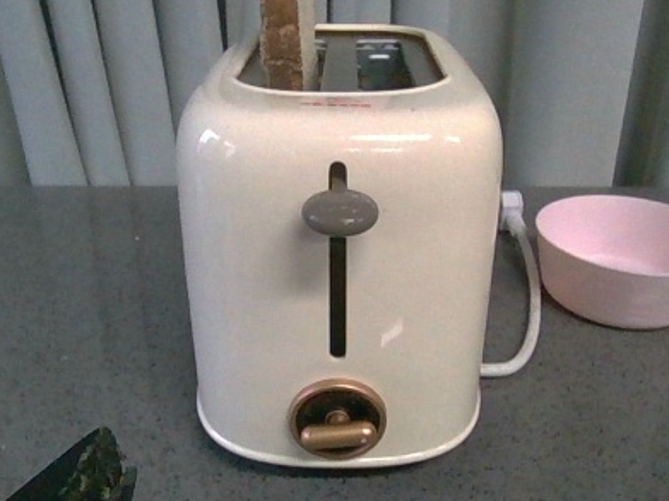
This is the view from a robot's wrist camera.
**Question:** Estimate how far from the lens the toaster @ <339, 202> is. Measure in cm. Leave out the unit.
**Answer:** 21.5

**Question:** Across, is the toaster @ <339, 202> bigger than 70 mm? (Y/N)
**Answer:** Y.

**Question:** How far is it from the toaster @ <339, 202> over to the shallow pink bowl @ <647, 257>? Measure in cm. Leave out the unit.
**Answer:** 34.1

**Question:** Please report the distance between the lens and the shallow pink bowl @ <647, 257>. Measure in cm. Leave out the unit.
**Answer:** 47.7

